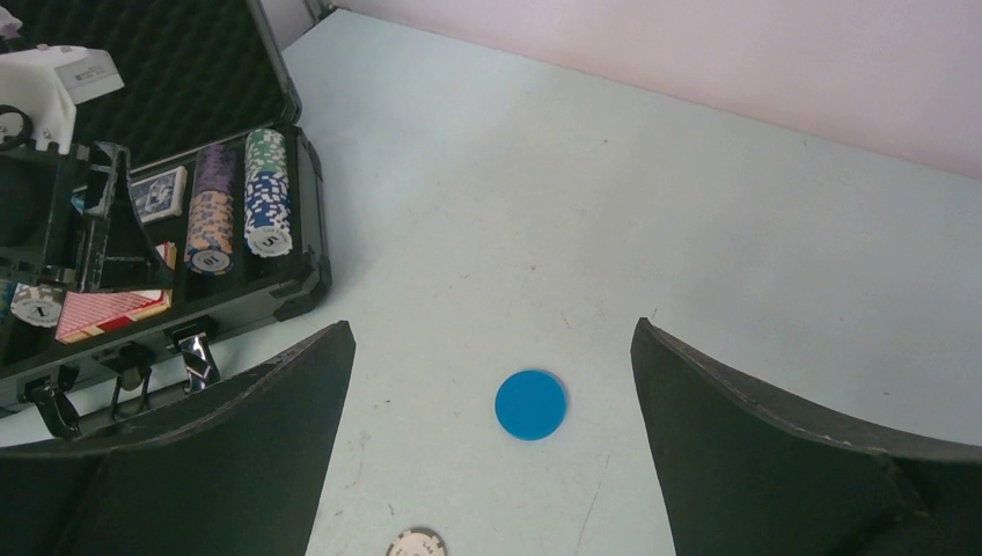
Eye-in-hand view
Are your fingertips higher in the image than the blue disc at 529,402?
yes
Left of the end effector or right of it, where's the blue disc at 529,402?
right
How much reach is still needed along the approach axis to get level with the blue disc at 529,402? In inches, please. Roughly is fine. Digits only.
3
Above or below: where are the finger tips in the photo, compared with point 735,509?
above
